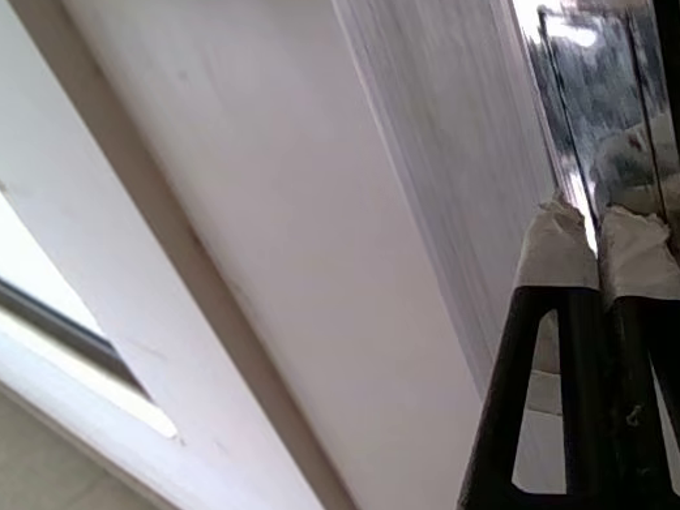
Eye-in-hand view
Q: Please tell me whether the spot at pixel (409, 295) or the spot at pixel (165, 225) is farther from the camera.
A: spot at pixel (165, 225)
Q: Estimate depth: the spot at pixel (343, 309). Report lengths in millimetres.
A: 683
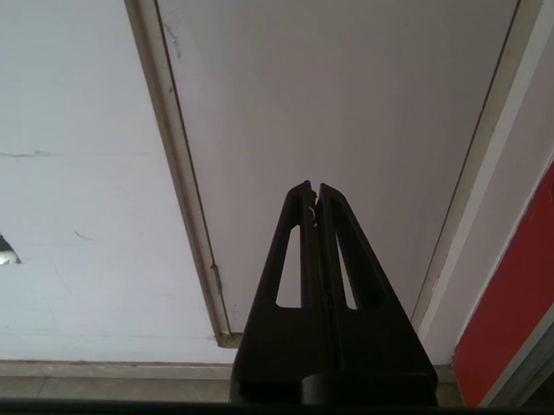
Q: Please tell me whether the spot at pixel (335, 102) or the spot at pixel (474, 323) is farther from the camera.
A: spot at pixel (474, 323)
Q: Estimate depth: the spot at pixel (321, 98). Report lengths in millimetres.
A: 594
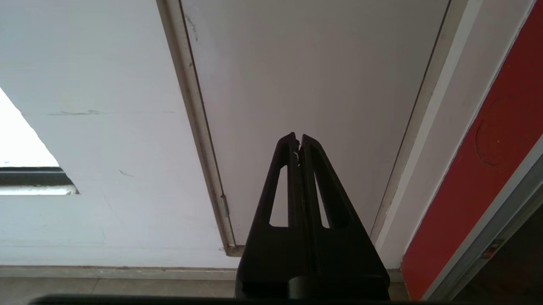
Q: Please tell me whether the spot at pixel (292, 17) or the spot at pixel (334, 96) is farther from the camera.
A: spot at pixel (334, 96)
Q: Estimate depth: the spot at pixel (11, 285). Report lengths in millimetres.
A: 1174
